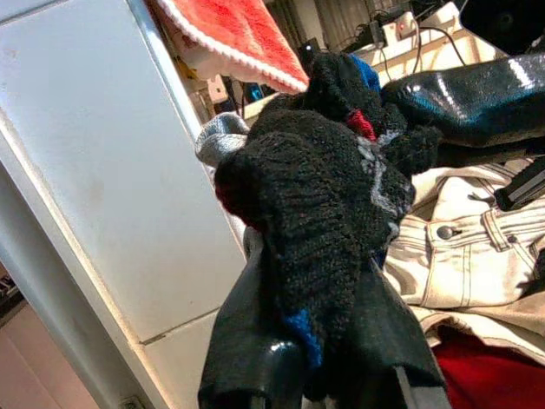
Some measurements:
Q1. Which has more distance from the camera: the spot at pixel <476, 258> or the spot at pixel <103, 103>?
A1. the spot at pixel <476, 258>

Q2. Find the distance between the spot at pixel <20, 42> and the spot at pixel <493, 399>.
A2. roughly 0.438 m

Q3. Compute the depth difference, the spot at pixel <20, 42> minus the spot at pixel <344, 204>.
A3. roughly 0.206 m

Q4. What's the straight distance from the spot at pixel <344, 204> over to the spot at pixel <142, 142>?
A4. roughly 0.254 m

Q5. Tell me the distance from the camera to the spot at pixel <154, 345>.
A5. roughly 0.308 m

Q6. Tell me the distance from the camera to the spot at pixel <142, 142>.
A6. roughly 0.284 m

